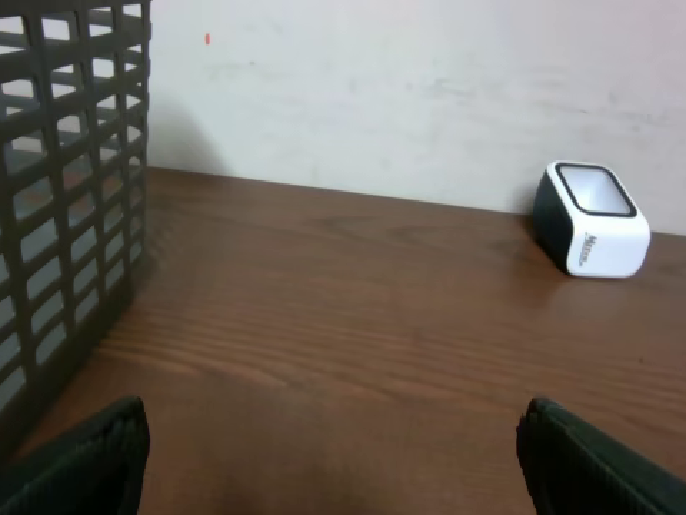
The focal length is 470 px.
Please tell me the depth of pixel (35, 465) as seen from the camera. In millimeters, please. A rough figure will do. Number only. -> 64
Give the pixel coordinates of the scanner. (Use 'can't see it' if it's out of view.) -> (592, 219)
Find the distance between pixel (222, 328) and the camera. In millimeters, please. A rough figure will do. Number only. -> 358
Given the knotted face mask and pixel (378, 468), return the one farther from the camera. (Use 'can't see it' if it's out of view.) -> can't see it
